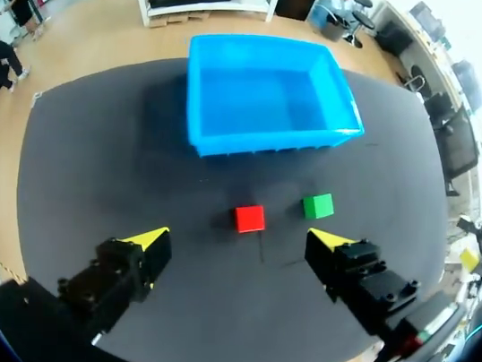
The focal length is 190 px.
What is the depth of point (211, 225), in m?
0.230
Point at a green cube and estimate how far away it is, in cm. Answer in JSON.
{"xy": [317, 207], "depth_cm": 22.4}
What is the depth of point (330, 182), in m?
0.267
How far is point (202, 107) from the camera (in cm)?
26.6
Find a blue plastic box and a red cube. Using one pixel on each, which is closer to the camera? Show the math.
Blue plastic box: at (263, 91), depth: about 28.7 cm
Red cube: at (250, 219), depth: about 21.0 cm
Compare the depths: 21.0 < 28.7
Closer to the camera: red cube
